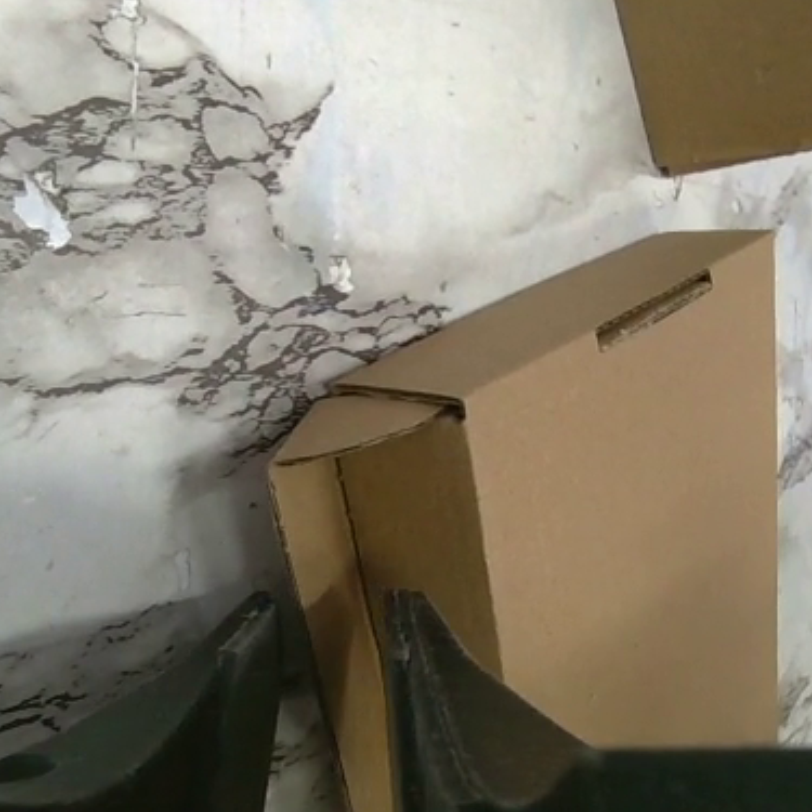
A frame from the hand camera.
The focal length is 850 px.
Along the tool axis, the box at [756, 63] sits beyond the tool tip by 11.7 cm.
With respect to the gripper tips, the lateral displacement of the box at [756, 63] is 9.6 cm right.
